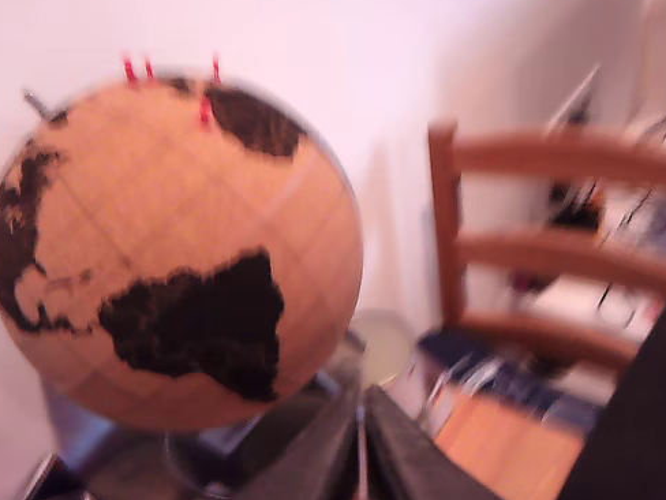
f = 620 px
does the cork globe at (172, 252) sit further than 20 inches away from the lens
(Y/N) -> N
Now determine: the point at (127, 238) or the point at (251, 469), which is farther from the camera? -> The point at (251, 469)
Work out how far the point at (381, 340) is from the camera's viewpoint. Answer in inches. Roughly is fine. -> 22 inches
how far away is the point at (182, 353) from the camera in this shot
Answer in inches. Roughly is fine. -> 13 inches
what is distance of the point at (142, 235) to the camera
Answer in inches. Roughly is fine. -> 13 inches
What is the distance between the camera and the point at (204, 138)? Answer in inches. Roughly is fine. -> 13 inches
